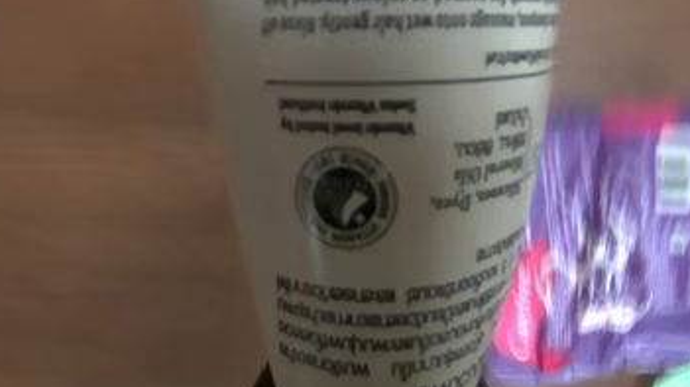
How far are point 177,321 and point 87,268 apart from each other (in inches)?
2.23

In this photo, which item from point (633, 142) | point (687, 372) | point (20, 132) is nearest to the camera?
point (633, 142)

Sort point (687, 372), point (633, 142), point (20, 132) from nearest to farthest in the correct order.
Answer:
point (633, 142), point (687, 372), point (20, 132)

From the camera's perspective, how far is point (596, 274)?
0.289 metres

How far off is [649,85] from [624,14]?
42mm

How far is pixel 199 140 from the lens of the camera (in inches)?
13.64

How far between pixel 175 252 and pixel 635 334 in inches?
9.17

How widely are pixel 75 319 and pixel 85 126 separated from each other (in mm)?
104

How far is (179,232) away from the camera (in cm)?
34.8

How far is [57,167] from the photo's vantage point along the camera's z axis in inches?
13.66

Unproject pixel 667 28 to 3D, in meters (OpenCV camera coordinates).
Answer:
(0.178, -0.091, 0.344)

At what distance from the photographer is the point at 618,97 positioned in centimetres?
34.5

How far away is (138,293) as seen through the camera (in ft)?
1.144

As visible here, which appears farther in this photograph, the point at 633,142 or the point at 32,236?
the point at 32,236

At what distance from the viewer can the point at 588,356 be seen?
292 millimetres

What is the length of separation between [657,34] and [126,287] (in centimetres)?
32.2

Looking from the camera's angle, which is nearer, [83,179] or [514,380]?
[514,380]

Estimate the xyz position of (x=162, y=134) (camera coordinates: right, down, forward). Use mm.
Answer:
(-99, -32, 346)

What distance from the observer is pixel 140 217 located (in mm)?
348

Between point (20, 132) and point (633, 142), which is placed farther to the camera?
point (20, 132)

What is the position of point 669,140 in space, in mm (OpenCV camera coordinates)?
(149, -25, 290)

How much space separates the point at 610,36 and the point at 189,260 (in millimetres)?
260

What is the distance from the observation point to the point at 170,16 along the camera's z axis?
345 millimetres
